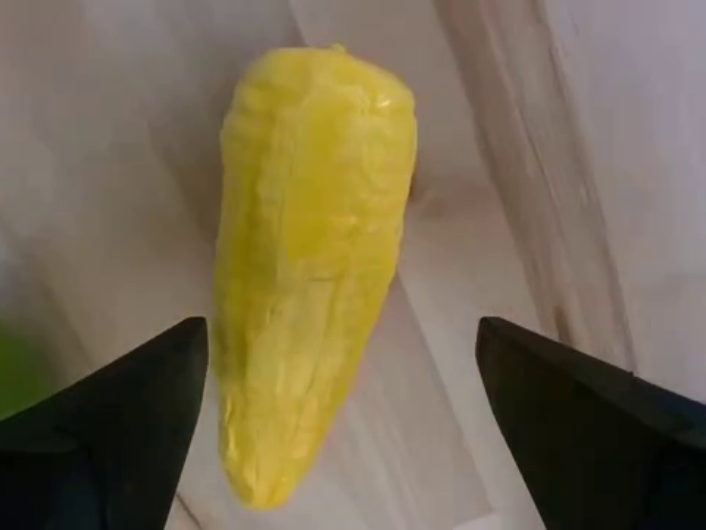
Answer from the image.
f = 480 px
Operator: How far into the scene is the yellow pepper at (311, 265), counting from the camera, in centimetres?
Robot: 9.0
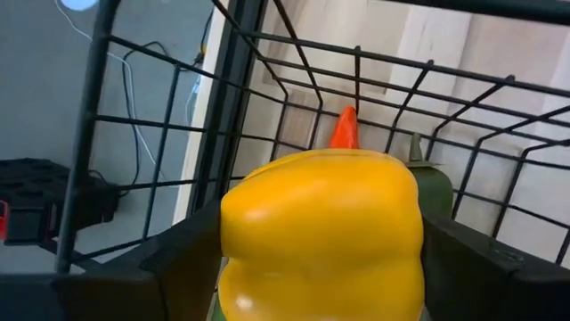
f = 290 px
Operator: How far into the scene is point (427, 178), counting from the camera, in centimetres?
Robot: 15.5
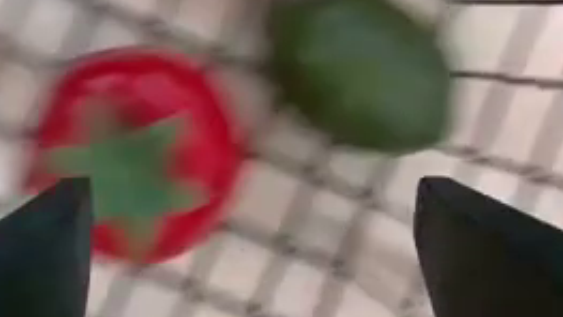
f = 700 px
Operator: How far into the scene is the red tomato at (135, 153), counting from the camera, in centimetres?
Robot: 18.9
